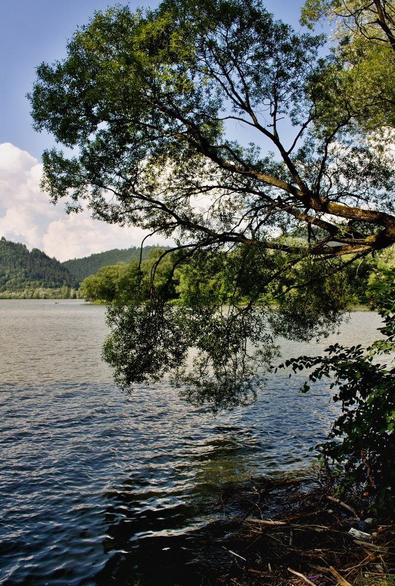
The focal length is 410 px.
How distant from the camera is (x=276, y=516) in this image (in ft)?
27.1

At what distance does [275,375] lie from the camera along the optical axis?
2552 cm

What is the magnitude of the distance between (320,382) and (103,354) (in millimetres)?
15525

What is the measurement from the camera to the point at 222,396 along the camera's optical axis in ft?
40.9

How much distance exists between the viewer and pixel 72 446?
1366 centimetres

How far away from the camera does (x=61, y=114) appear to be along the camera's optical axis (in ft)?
37.7

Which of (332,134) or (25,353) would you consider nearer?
(332,134)

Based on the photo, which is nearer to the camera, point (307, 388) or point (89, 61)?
point (307, 388)

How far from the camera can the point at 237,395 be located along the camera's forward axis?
13.1 metres

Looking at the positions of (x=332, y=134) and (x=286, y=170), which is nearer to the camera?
(x=332, y=134)

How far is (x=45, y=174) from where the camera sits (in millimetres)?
11793

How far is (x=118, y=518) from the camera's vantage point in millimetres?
9101

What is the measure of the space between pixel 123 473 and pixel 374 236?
894 cm

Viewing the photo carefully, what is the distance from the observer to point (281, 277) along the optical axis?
34.8 ft

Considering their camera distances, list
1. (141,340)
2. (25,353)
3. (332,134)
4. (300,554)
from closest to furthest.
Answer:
(300,554) < (332,134) < (141,340) < (25,353)

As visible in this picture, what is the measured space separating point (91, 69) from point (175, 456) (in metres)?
11.4

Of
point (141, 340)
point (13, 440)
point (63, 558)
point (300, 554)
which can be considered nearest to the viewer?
point (300, 554)

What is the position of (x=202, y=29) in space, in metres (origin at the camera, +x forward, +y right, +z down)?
(10.29, 0.12, -6.57)

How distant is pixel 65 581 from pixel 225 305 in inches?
289

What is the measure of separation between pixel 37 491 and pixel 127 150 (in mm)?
9447

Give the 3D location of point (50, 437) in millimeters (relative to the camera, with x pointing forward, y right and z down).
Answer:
(14528, -5198, 5116)

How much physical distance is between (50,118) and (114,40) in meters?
2.72

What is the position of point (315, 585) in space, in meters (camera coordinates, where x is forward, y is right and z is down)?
(5.50, 1.58, 3.92)
